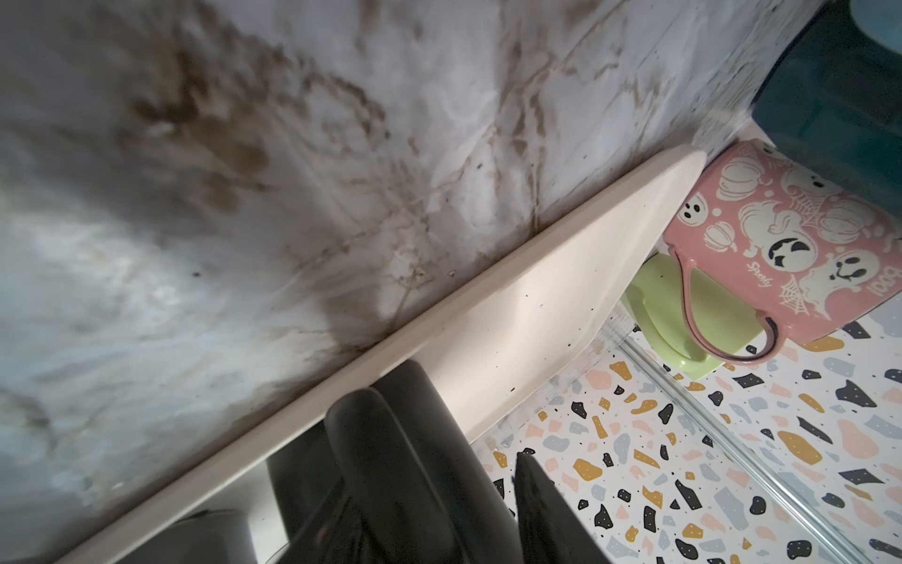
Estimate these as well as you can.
To guard the pink mug near (797, 245) against a sideways collision with the green mug near (653, 296), on which side of the pink mug near (797, 245) should a bumper go, right or left?
Options: left | right
left

If the pink mug near (797, 245) were stacked directly on top of the green mug near (653, 296), which way would the pink mug near (797, 245) have to shift sideways in the image: left or right?
Options: left | right
left

Would the pink mug near (797, 245) need a longer hook than the green mug near (653, 296) to pull it in to the camera?
Options: yes | no
no

If the camera moved only as far as the pink mug near (797, 245) is away, would it still fall short of the green mug near (653, 296)?
Options: yes | no
yes

